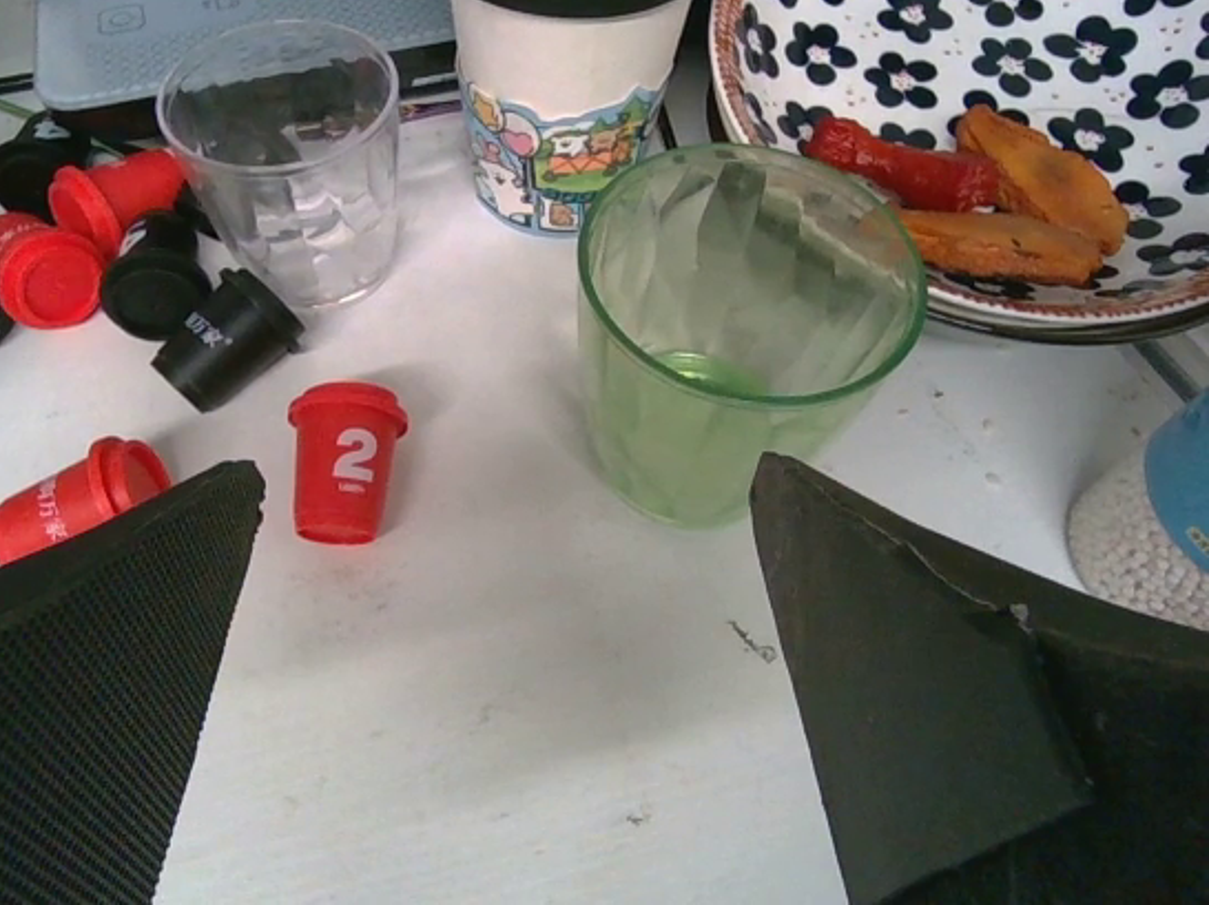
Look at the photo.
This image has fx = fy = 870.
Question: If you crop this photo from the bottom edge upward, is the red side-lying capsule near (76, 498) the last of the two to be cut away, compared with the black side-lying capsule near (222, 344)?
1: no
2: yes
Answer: 1: no

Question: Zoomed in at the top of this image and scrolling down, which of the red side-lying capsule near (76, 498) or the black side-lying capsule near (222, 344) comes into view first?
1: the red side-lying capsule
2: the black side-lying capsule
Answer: 2: the black side-lying capsule

